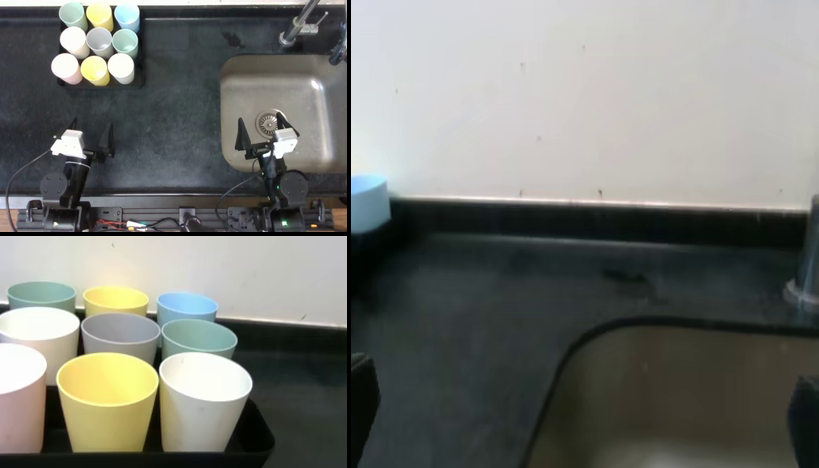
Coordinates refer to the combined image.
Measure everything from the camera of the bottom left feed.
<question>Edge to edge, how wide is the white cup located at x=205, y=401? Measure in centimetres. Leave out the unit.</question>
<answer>6.4</answer>
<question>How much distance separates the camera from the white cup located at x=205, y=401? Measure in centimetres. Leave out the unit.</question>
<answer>25.1</answer>
